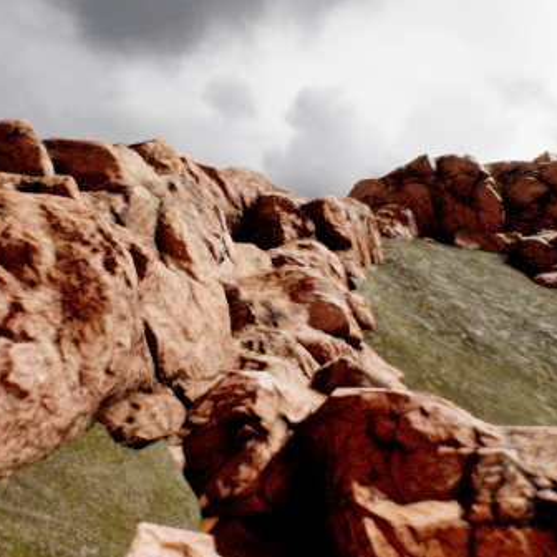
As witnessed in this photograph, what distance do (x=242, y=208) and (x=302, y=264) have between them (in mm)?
9128

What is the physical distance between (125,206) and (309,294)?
1284 centimetres

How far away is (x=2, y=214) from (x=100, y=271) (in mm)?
3251

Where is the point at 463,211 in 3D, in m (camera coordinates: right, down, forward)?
(21.32, -7.85, 61.19)

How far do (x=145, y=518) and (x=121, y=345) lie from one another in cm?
414

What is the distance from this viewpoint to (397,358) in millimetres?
30965

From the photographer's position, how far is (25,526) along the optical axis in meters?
9.91

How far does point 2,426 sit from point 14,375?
102 cm

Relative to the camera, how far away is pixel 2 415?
35.6 ft

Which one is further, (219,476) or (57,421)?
(219,476)

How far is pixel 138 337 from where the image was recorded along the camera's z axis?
14859 mm

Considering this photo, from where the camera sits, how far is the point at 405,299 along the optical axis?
3995cm

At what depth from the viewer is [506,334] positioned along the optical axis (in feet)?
129

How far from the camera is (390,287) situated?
135 ft

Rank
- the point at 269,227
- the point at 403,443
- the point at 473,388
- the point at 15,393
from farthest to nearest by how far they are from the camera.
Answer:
the point at 269,227 > the point at 473,388 > the point at 403,443 > the point at 15,393

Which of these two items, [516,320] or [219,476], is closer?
[219,476]

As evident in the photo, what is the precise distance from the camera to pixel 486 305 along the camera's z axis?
43401mm

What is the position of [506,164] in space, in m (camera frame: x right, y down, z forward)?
(32.10, -16.12, 74.40)

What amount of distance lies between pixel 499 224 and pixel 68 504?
5964 centimetres

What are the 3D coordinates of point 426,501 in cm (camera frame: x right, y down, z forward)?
(321, 480, 1182)

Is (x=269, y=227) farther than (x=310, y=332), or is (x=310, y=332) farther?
(x=269, y=227)

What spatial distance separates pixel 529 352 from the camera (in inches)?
1469

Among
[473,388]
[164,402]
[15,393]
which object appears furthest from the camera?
[473,388]
